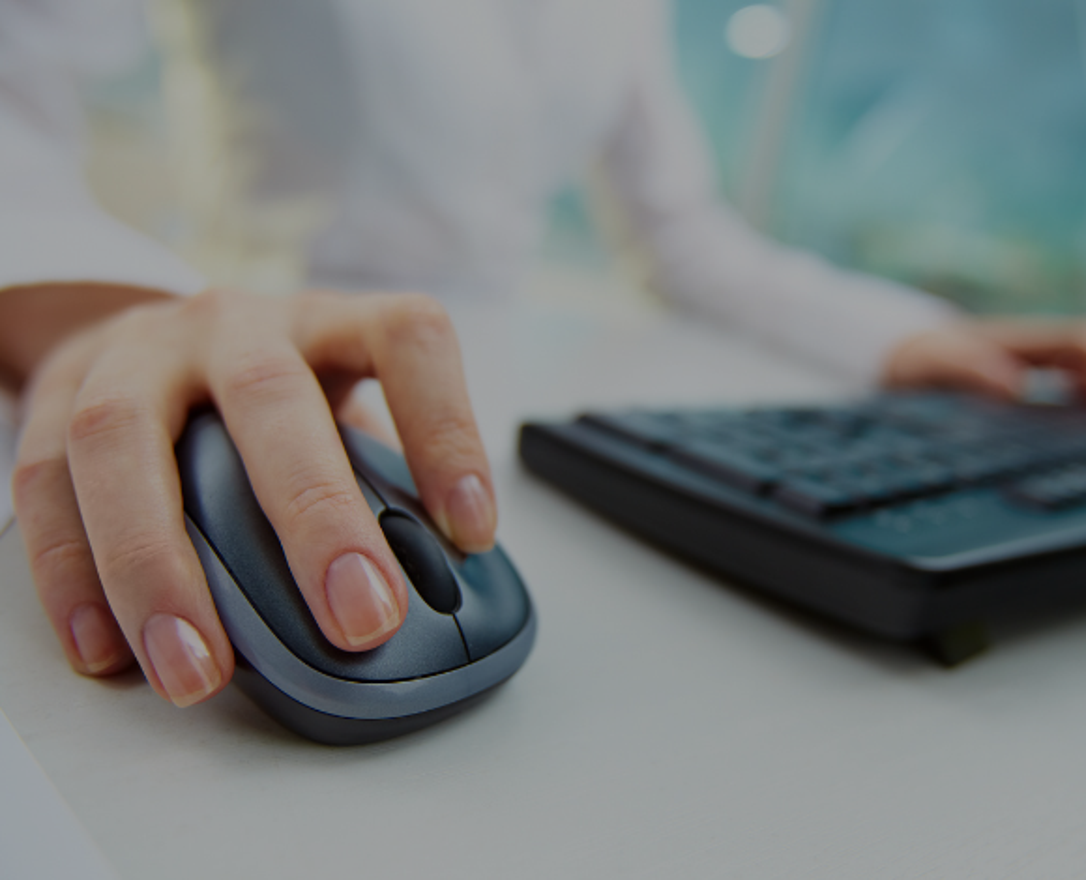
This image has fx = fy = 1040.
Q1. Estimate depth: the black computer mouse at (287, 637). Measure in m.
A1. 0.189 meters

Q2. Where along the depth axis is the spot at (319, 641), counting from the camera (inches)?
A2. 7.5 inches

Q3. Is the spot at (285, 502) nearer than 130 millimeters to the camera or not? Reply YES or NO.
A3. NO

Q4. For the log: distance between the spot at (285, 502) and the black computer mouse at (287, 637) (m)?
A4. 0.027 meters

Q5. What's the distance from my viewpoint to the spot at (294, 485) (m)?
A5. 0.204 meters

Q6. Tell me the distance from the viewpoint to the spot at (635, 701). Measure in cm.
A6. 21.9 centimeters

